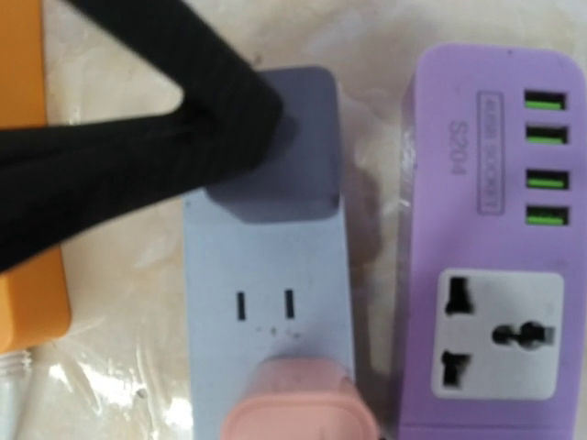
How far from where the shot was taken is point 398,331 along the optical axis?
0.133 meters

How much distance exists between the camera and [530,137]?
0.119 metres

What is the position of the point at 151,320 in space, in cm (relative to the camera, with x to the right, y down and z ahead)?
(-4.8, 3.5, 15.8)

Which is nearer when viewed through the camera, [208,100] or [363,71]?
[208,100]

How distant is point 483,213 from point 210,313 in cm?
7.6

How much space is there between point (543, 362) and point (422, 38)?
10.9 cm

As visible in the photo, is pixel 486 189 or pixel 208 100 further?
pixel 486 189

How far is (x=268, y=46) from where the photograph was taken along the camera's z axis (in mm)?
157

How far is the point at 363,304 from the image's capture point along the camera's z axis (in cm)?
14.9

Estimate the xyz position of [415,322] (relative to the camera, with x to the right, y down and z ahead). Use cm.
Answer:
(3.2, 2.6, 11.6)

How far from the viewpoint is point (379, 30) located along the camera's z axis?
6.00 inches

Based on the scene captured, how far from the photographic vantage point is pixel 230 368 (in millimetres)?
120

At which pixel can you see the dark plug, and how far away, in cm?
(284, 137), 9.1 cm

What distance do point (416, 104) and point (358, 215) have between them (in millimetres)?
44

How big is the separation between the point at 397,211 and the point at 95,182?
4.16 inches

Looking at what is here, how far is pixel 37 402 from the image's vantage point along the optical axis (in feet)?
0.537

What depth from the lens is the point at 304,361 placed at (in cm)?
11.4

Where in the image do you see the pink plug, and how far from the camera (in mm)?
(298, 403), 91 mm

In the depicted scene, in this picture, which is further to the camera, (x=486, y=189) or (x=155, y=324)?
(x=155, y=324)
